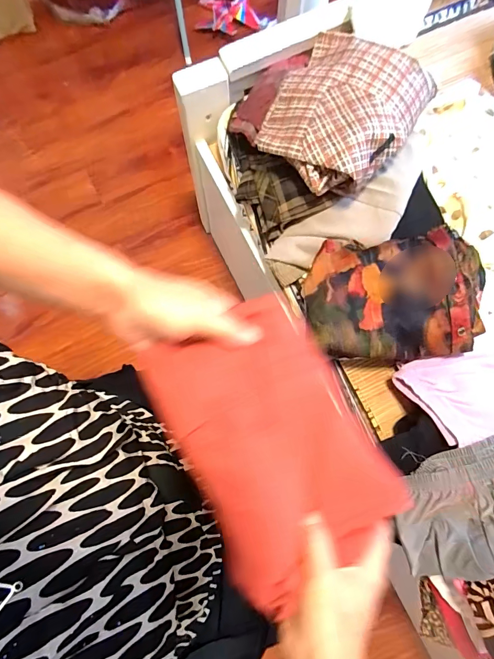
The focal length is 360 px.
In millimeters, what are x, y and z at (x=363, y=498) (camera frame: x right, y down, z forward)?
(98, 144, 284)

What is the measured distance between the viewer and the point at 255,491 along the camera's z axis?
0.848 feet

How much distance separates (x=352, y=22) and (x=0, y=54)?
1282mm

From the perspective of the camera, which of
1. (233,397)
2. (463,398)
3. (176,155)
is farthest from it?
(176,155)

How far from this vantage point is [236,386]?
0.933 ft

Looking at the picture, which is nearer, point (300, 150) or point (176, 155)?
point (300, 150)

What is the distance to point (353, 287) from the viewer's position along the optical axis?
614 mm

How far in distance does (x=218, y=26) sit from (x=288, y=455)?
1.593 meters

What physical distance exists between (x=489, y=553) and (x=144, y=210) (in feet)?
4.000

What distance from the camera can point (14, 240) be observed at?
0.968 feet

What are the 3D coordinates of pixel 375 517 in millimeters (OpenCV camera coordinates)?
(108, 159, 281)

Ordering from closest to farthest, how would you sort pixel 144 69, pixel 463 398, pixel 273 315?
1. pixel 273 315
2. pixel 463 398
3. pixel 144 69

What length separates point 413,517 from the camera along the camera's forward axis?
1.590 ft

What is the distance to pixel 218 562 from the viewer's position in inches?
15.56

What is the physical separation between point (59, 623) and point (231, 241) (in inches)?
42.49

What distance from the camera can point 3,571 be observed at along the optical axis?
19.4 cm

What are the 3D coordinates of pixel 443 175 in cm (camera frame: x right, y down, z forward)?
(38.2, -28.6, 74.6)

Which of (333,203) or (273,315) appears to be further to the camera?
(333,203)

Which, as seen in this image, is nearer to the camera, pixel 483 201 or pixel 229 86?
pixel 483 201

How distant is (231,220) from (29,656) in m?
1.064

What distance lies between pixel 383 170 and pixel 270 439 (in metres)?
0.599

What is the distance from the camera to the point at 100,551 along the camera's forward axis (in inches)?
9.42

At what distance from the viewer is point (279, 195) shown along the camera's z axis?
27.44 inches
